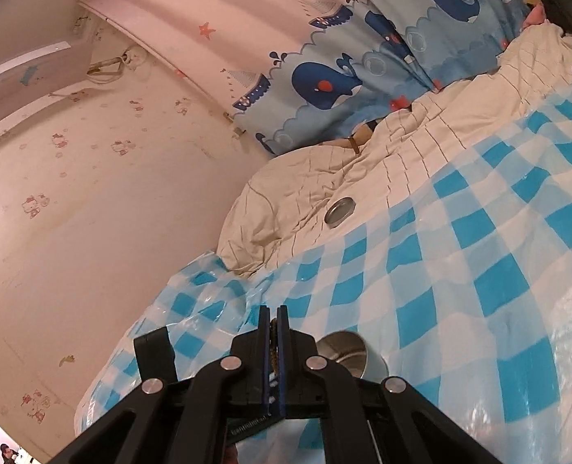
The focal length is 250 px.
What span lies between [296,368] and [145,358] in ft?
0.411

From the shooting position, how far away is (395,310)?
0.891 ft

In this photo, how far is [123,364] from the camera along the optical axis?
445 millimetres

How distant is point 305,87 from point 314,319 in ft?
2.854

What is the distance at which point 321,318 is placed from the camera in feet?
1.220

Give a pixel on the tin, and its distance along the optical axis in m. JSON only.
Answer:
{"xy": [354, 355], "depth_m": 0.266}

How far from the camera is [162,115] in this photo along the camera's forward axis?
1.217 m

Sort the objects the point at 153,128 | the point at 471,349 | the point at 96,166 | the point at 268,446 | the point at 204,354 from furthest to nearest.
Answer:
the point at 153,128 > the point at 96,166 > the point at 204,354 > the point at 268,446 > the point at 471,349

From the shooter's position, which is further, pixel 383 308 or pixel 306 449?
pixel 383 308

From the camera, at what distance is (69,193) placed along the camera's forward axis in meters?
0.736

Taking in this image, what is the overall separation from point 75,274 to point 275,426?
2.777 ft

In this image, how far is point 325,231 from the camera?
0.679 metres

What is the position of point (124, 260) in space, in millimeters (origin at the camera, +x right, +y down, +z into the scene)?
(-612, 98, 813)

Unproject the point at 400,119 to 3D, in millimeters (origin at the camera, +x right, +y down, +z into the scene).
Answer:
(380, -380, 716)

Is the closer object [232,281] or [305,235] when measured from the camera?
[232,281]

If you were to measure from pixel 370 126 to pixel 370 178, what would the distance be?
1.052 ft

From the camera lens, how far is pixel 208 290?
0.633m

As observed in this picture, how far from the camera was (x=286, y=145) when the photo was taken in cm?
106.9
